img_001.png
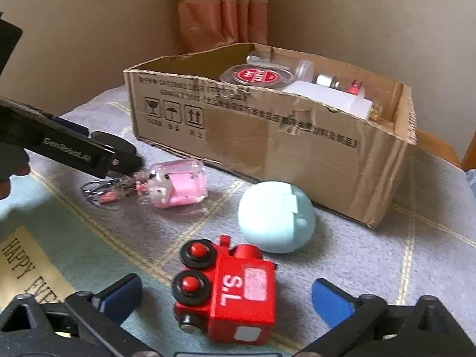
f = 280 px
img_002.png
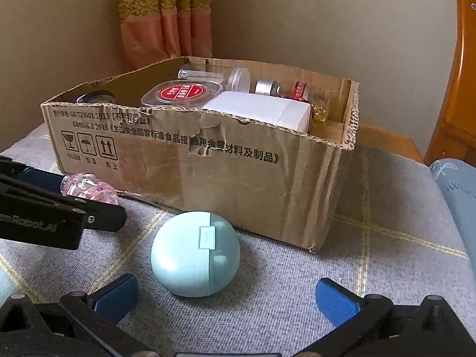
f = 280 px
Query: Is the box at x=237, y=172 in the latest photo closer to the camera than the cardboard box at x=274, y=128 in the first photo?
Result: Yes
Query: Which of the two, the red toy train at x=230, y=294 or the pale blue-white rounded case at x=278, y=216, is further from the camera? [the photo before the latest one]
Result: The pale blue-white rounded case
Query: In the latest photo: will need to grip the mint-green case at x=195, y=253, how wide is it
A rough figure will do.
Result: 5 centimetres
